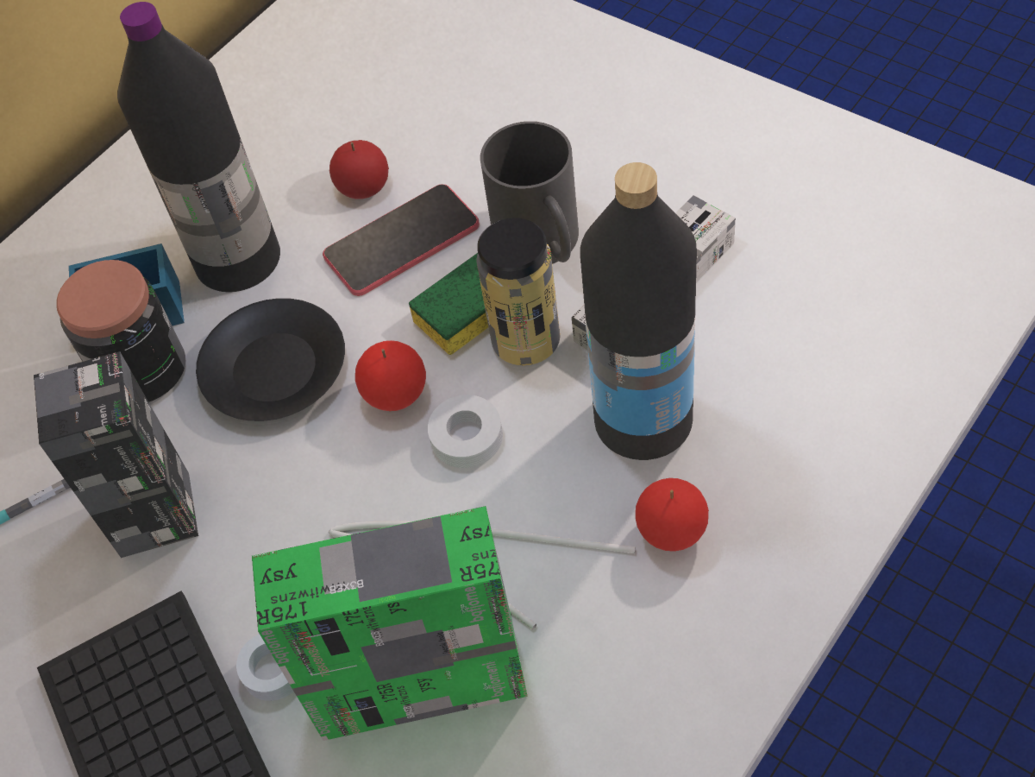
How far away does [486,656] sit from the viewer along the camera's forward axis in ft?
3.292

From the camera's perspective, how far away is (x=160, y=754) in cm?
106.4

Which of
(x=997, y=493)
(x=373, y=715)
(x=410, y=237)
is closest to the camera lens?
(x=373, y=715)

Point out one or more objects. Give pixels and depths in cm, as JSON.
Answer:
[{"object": "sponge", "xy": [452, 308], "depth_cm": 126.9}, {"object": "bottle", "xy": [640, 319], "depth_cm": 102.5}]

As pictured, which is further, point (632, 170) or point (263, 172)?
point (263, 172)

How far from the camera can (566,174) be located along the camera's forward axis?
49.20 inches

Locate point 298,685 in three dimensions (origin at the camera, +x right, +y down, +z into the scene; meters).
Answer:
(-0.158, 0.215, 0.984)

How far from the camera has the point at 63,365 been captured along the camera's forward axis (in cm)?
131.3

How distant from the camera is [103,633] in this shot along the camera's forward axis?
1.131m

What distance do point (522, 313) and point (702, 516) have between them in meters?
0.239

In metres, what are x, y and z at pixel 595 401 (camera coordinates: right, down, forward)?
(0.067, 0.011, 1.166)

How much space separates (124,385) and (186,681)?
246 millimetres

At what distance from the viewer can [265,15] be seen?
5.180 ft

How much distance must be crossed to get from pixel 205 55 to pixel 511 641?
889 mm

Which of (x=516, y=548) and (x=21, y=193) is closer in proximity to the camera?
(x=516, y=548)

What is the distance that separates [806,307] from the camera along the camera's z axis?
1269 mm

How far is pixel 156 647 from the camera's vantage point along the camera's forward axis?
3.659 feet

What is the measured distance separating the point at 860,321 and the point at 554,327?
28.4 cm
